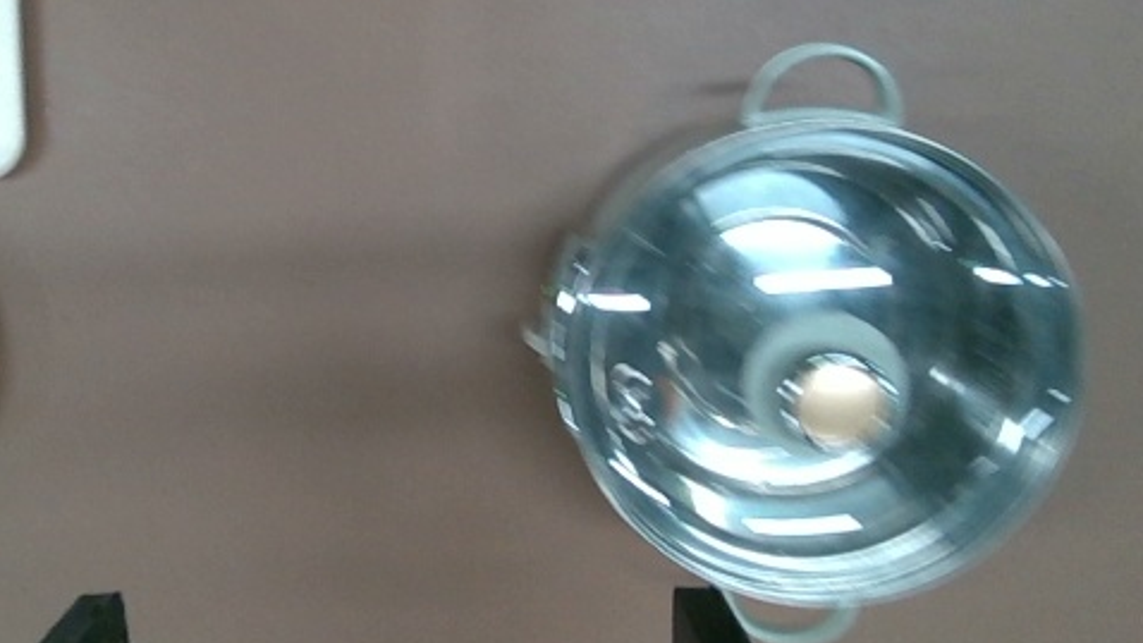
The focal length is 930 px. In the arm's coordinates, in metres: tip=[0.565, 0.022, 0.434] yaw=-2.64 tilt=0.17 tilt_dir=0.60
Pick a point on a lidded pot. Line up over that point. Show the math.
Lidded pot: pixel (814, 393)
Spot straight below the gripper: (556, 272)
Gap right in the image ≈ 0.128 m
Gap up in the image ≈ -0.033 m
Image right, in the arm's axes = (cos(yaw), sin(yaw)) = (cos(-2.64), sin(-2.64)) = (-0.877, -0.481)
Image up, in the arm's axes = (-sin(yaw), cos(yaw)) = (0.481, -0.877)
Move = gap right × image right + gap up × image up = 0.128 × (-0.877, -0.481) + (-0.033) × (0.481, -0.877) = (-0.128, -0.033) m
Goal = tip + move = (0.565, 0.022) + (-0.128, -0.033) = (0.437, -0.011) m
Length of the move = √((-0.128)² + (-0.033)²) = 0.132 m
Lined up before the move (within 0.02 m)? 0.132 ≥ 0.02, so no
